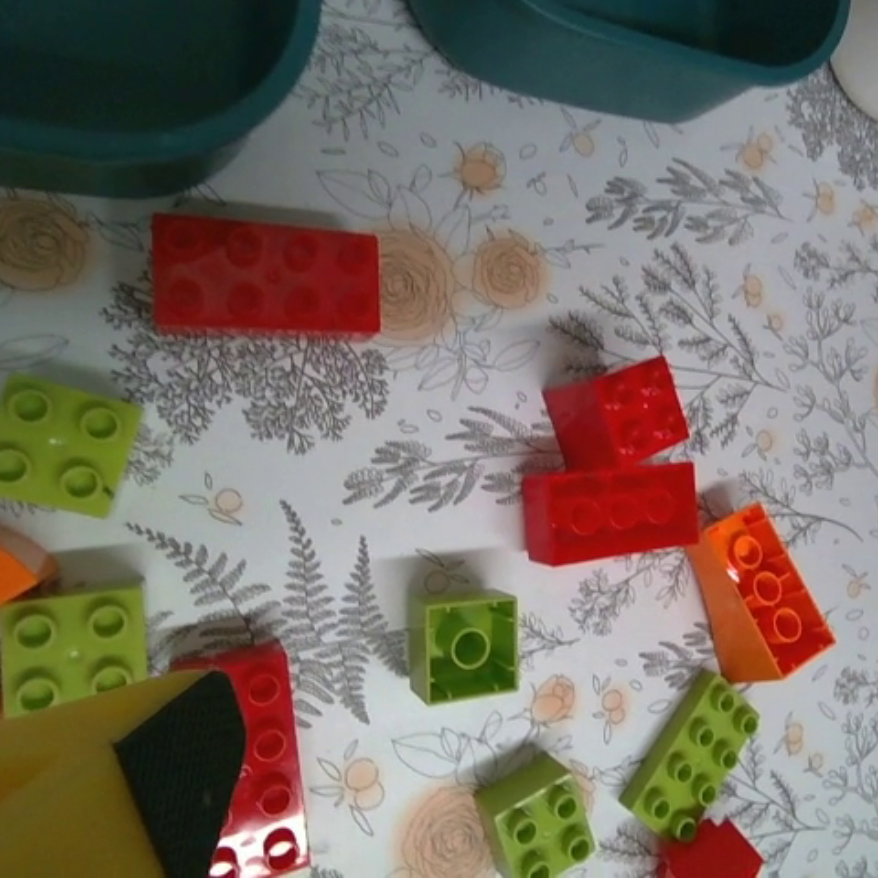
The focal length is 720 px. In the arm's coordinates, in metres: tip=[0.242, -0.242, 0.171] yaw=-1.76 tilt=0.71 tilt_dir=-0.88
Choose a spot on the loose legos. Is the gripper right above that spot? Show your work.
Loose legos: pixel (611, 509)
Spot straight below the gripper: (328, 580)
Error right in the picture ≈ 0.094 m
Error up in the picture ≈ 0.021 m
Picture right, in the arm's axes = (cos(yaw), sin(yaw)) = (cos(-1.76), sin(-1.76)) = (-0.188, -0.982)
Picture up, in the arm's axes = (-sin(yaw), cos(yaw)) = (0.982, -0.188)
Move = error right × picture right + error up × picture up = 0.094 × (-0.188, -0.982) + 0.021 × (0.982, -0.188) = (0.003, -0.096) m
New position = tip + move = (0.242, -0.242) + (0.003, -0.096) = (0.245, -0.338) m
Distance to move = √(0.003² + (-0.096)²) = 0.096 m
Lined up (within 0.02 m)? 0.096 ≥ 0.02, so no
